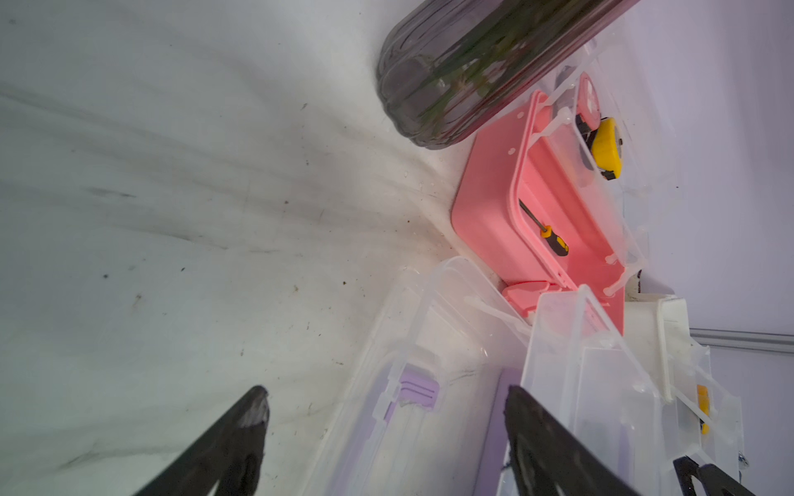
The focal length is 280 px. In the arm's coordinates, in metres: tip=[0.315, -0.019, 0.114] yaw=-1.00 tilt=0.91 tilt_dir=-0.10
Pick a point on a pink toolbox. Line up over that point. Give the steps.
Pink toolbox: at (533, 166)
Spot straight below the gripper: (293, 360)
Gap right in the image ≈ 0.280 m
Gap up in the image ≈ 0.191 m
Image right, in the arm's axes = (cos(yaw), sin(yaw)) = (cos(-1.00), sin(-1.00)) = (0.540, -0.841)
Image up, in the arm's axes = (-sin(yaw), cos(yaw)) = (0.841, 0.540)
Move = gap right × image right + gap up × image up = 0.280 × (0.540, -0.841) + 0.191 × (0.841, 0.540) = (0.312, -0.132) m
New position = tip + move = (0.315, -0.019) + (0.312, -0.132) = (0.627, -0.151) m
Distance to move = √(0.312² + (-0.132)²) = 0.339 m
Already lined up (within 0.02 m)? 0.339 ≥ 0.02, so no
